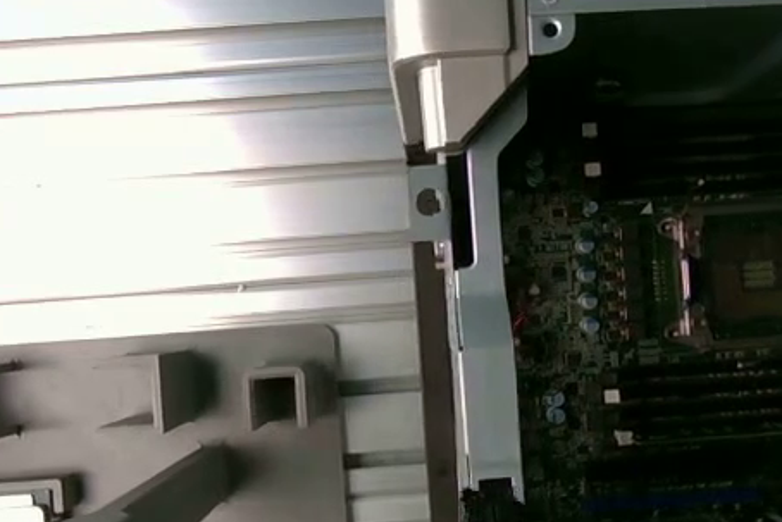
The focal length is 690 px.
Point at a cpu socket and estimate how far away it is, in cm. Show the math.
Position in the image: (755, 262)
Endpoints: (746, 204), (755, 341)
Size in the image = √((755 - 746)² + (341 - 204)²) = 137 px
Actual size ≈ 7.3 cm
Depth = focal length × actual size / size in the image = 690 × 7.3 / 137 = 36.8 cm
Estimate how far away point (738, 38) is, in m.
0.265
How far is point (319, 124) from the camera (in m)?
0.374
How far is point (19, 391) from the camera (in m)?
0.365
